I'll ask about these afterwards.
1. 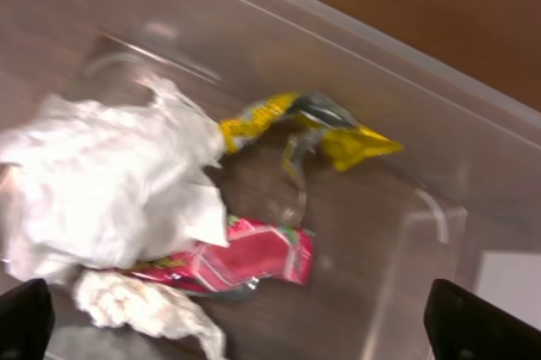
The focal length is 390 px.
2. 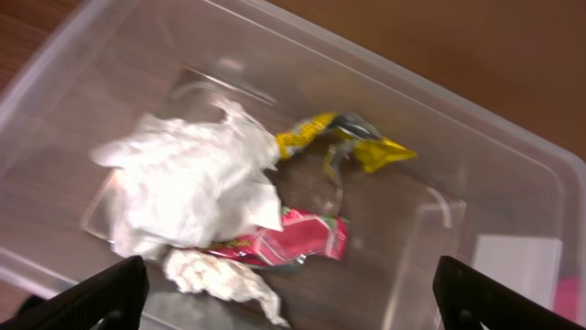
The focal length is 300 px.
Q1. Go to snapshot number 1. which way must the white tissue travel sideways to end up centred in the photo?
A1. right

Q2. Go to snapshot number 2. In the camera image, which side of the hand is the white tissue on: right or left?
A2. left

